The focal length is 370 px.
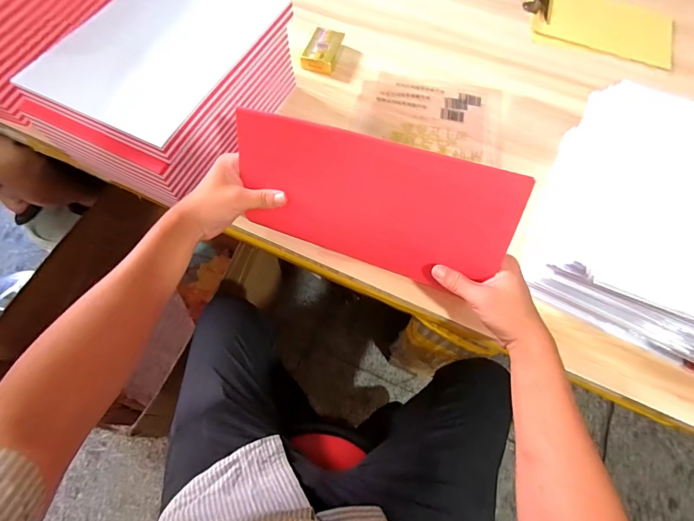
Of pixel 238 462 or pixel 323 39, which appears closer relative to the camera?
pixel 238 462

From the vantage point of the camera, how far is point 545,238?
52.2 cm

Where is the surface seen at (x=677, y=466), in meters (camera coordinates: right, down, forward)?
(1.025, 0.638, 1.146)

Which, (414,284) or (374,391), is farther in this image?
(374,391)

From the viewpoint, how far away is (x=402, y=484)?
1.715ft

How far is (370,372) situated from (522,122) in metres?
0.87

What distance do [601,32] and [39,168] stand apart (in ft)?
3.83

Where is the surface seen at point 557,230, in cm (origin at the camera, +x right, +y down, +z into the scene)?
(29.8, -4.2, 51.7)

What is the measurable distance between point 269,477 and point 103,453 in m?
0.86

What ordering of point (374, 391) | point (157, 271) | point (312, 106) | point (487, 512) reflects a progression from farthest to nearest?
point (374, 391)
point (312, 106)
point (487, 512)
point (157, 271)

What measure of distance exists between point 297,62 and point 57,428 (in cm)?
59.6

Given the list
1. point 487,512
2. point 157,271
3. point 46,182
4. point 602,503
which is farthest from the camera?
point 46,182

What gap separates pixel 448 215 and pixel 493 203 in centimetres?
4.7

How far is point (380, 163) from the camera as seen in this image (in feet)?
1.30

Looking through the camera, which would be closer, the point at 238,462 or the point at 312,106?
the point at 238,462

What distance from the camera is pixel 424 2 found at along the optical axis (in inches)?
30.02

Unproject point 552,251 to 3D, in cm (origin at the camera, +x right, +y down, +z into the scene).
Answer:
(28.9, -1.3, 51.3)

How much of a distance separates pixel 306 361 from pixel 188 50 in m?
0.95

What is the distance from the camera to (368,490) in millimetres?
520

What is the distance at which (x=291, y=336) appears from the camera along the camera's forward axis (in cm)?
124.4

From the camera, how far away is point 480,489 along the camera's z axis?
1.670 feet

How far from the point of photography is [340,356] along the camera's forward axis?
1.21 m

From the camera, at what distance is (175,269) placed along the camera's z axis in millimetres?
396
